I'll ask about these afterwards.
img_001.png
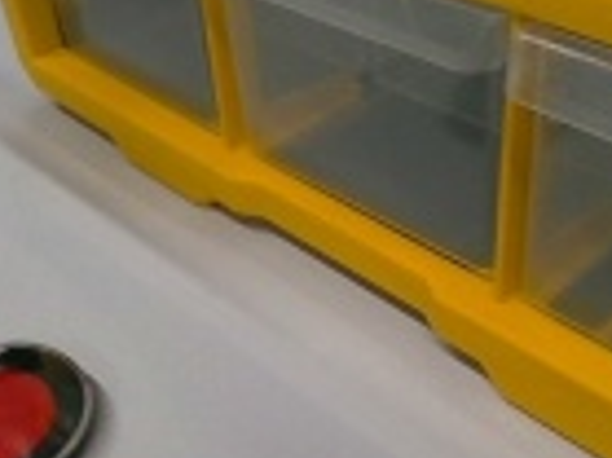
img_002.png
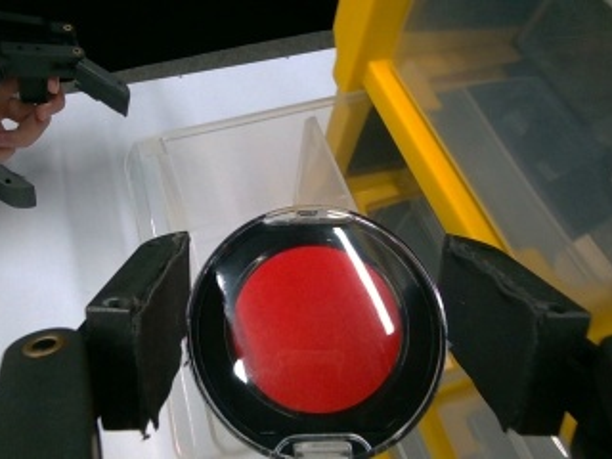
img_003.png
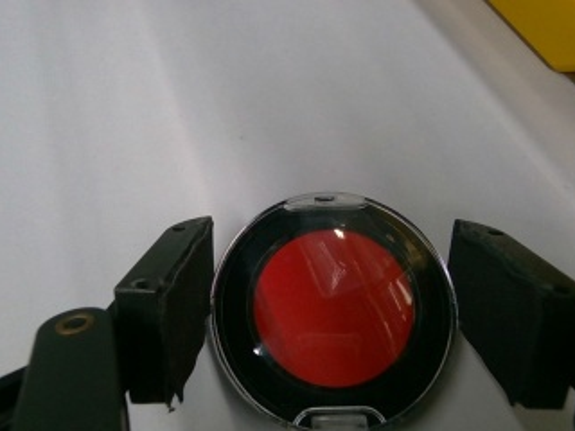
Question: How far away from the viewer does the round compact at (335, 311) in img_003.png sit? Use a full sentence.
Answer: The round compact at (335, 311) in img_003.png is at a depth of 8.1 cm.

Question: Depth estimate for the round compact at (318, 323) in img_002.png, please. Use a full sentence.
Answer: The camera sees the round compact at (318, 323) in img_002.png at a depth of 8.4 cm.

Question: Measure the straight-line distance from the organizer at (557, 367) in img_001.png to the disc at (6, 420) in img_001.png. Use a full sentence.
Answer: Going straight from the organizer at (557, 367) in img_001.png to the disc at (6, 420) in img_001.png covers 15.2 cm.

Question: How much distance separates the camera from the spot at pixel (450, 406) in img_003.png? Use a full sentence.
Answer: From where the picture was taken, the spot at pixel (450, 406) in img_003.png is about 9.3 cm away.

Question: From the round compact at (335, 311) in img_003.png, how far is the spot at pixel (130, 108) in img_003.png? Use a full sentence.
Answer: The vector from the round compact at (335, 311) in img_003.png to the spot at pixel (130, 108) in img_003.png has a length of 10.6 cm.

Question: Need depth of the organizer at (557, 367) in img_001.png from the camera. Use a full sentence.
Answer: Measured from the camera, the organizer at (557, 367) in img_001.png is 24.4 cm away.

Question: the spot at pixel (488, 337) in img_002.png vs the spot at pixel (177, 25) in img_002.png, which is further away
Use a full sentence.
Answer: Comparing the spot at pixel (488, 337) in img_002.png with the spot at pixel (177, 25) in img_002.png, the object at greater depth is the spot at pixel (177, 25) in img_002.png.

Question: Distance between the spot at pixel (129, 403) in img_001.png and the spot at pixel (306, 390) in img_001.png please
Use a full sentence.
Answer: Between the spot at pixel (129, 403) in img_001.png and the spot at pixel (306, 390) in img_001.png, the distance is 5.2 cm.

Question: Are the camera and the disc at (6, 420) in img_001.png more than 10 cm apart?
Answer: Yes

